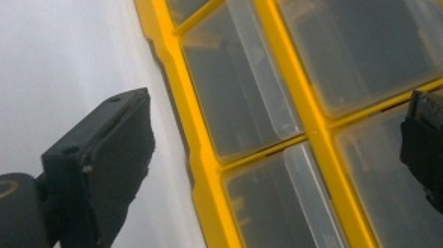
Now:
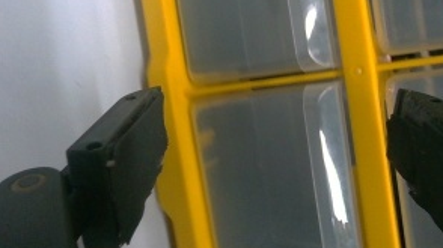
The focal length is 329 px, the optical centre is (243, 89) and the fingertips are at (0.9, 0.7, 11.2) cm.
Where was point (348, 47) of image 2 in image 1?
[305, 118]
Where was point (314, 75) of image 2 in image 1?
[291, 141]
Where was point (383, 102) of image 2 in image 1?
[336, 150]
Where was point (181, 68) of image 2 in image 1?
[211, 154]
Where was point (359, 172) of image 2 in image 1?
[335, 203]
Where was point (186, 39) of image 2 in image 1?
[211, 135]
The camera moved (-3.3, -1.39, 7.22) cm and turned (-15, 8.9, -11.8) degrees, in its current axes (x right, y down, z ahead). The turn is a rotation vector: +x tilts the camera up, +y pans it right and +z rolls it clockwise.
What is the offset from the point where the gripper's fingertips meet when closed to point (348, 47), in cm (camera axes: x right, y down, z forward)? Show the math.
Same point in image 1: (305, 118)
Lens distortion: small
With the camera's turn undone = (305, 118) rotated by (15, -8.9, 11.8) degrees = (255, 39)
Shift in x = 255 - 348 = -93 px
Pixels from centre = 255 - 243 = 12 px
Depth = (focal length * move right - pixels from centre * move ahead) / shift = (329 * (-3.3) - 12 * 7.22) / (-93) = (-1085.7 - 86.64) / (-93) = -1172.34 / (-93) = 12.6 cm
Right of the camera = (x - centre x) * depth / focal length = (348 - 243) * 12.6 / 329 = 4.0 cm
Down from the camera = (y - centre y) * depth / focal length = (47 - 89) * 12.6 / 329 = -1.6 cm
Offset = (right, down, depth) - fingertips = (4.0, -1.6, 12.6) - (0.9, 0.7, 11.2) = (3.1, -2.3, 1.4) cm
Is that point where the fingertips would close? no
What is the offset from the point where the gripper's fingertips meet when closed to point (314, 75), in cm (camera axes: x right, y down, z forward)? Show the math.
Same point in image 1: (291, 141)
Lens distortion: small
With the camera's turn undone = (291, 141) rotated by (15, -8.9, 11.8) degrees = (237, 58)
Shift in x = 237 - 314 = -77 px
Pixels from centre = 237 - 243 = -6 px
Depth = (focal length * move right - pixels from centre * move ahead) / shift = (329 * (-3.3) - (-6) * 7.22) / (-77) = (-1085.7 - (-43.32)) / (-77) = -1042.38 / (-77) = 13.5 cm
Right of the camera = (x - centre x) * depth / focal length = (314 - 243) * 13.5 / 329 = 2.9 cm
Down from the camera = (y - centre y) * depth / focal length = (75 - 89) * 13.5 / 329 = -0.6 cm
Offset = (right, down, depth) - fingertips = (2.9, -0.6, 13.5) - (0.9, 0.7, 11.2) = (2.0, -1.3, 2.3) cm
Is that point where the fingertips would close? no
